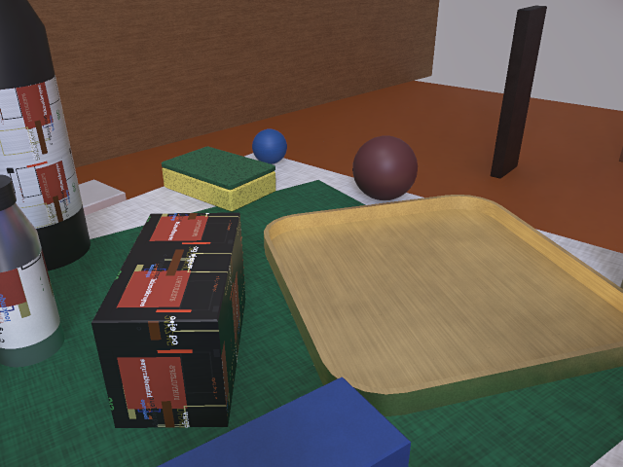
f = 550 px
<question>So is the tray at <447, 302> further from the camera than 20 centimetres, would you say?</question>
<answer>yes</answer>
<question>Please report the distance between the lens and the bottle at <7, 272>. Reply in plain English.</question>
<answer>The estimated depth of the bottle at <7, 272> from the camera is 31.6 centimetres.</answer>
<question>What distance is there between the spot at <611, 413> and the bottle at <7, 272>? Reply in plain English.</question>
<answer>The Euclidean distance from the spot at <611, 413> to the bottle at <7, 272> measures 35.8 centimetres.</answer>
<question>Can you tell how far the box at <174, 323> is from the camera? Reply in plain English.</question>
<answer>The distance from the camera to the box at <174, 323> is 26.9 centimetres.</answer>
<question>Is the spot at <558, 297> more remote from the camera than the spot at <163, 305>?</question>
<answer>yes</answer>
